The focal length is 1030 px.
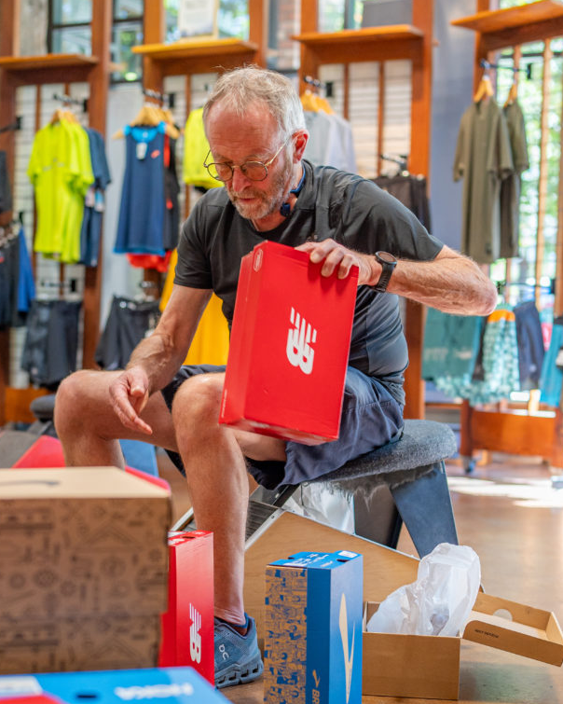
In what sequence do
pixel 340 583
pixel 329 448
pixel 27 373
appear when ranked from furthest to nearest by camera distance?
1. pixel 27 373
2. pixel 329 448
3. pixel 340 583

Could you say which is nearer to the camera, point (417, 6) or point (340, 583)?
point (340, 583)

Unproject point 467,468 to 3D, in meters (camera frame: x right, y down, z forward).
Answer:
(1.04, 0.65, 5.79)

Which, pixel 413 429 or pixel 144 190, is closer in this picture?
pixel 413 429

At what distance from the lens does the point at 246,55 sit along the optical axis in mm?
6337

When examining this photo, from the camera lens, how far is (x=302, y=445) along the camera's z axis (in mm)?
2060

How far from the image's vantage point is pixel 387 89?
610 cm

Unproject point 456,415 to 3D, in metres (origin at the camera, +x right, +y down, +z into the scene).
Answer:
(1.24, 0.45, 7.31)

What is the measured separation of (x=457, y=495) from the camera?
15.7 feet

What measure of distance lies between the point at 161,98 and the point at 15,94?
1257 mm

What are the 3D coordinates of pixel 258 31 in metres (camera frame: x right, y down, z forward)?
(-0.14, -1.92, 6.24)

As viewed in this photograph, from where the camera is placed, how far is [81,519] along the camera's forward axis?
1.02 m

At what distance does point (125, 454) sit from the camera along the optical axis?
133 inches

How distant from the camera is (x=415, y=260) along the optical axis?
2110 millimetres

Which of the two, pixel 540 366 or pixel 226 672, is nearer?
pixel 226 672

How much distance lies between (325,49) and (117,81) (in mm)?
1690

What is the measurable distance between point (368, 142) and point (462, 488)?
2231mm

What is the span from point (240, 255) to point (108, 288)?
4768mm

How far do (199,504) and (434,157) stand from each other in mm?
5166

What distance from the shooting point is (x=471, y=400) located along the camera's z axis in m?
5.72

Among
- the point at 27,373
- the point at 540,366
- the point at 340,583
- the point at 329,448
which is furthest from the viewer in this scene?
the point at 27,373

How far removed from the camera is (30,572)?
101 centimetres

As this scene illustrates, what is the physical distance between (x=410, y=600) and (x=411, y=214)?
0.80m
